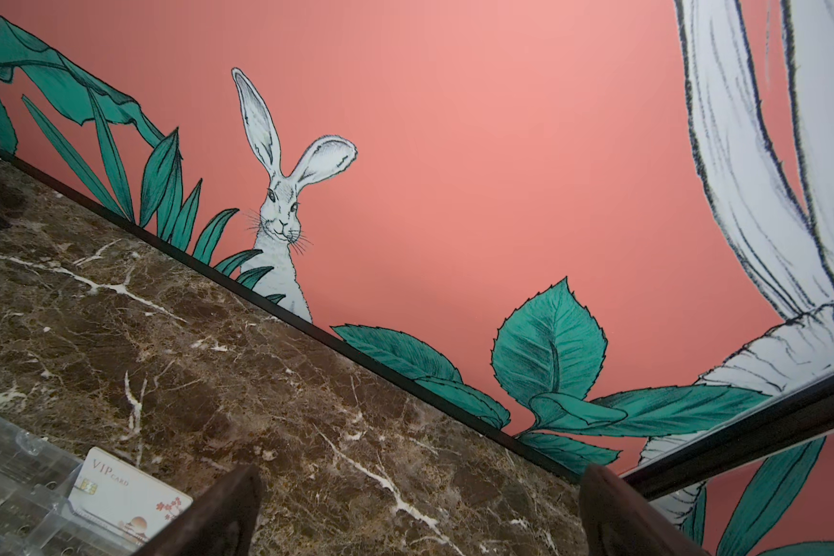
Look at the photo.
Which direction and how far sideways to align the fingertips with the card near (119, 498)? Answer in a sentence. Compared with the fingertips, the card near (119, 498) sits off to the side by 228 mm left.
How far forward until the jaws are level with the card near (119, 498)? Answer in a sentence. Along the tool axis, the card near (119, 498) sits beyond the tool tip by 90 mm.
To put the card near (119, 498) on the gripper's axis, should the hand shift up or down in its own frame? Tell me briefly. It's down in the gripper's frame.
